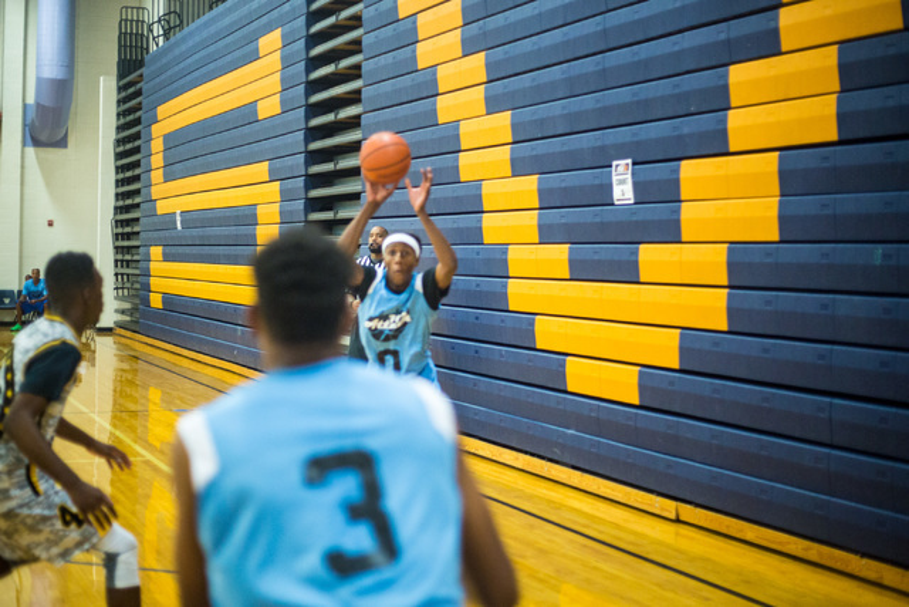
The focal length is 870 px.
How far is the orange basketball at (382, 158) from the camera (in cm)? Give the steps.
Opposite edges: (385, 131), (385, 186)
Real size: about 31.1 cm
Apparent size = 186 - 131 = 55 px
Depth = focal length * real size / apparent size = 870 * 31.1 / 55 = 491.9 cm
